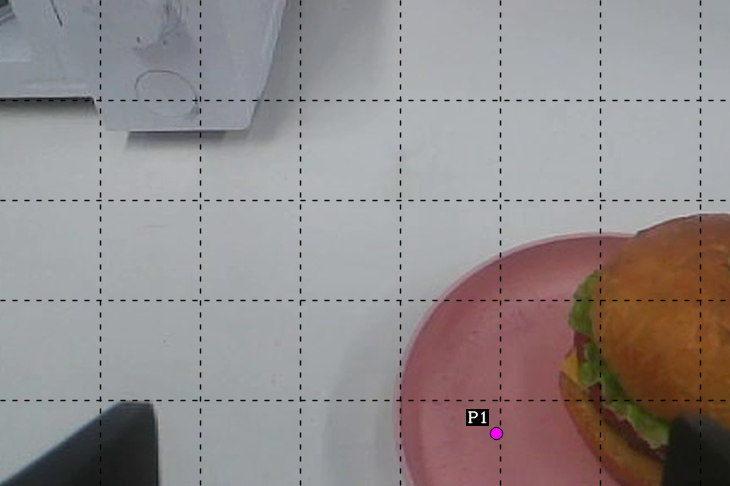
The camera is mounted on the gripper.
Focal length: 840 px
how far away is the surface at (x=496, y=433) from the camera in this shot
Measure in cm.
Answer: 38.5 cm.
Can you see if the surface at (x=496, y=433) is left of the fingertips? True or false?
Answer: False.
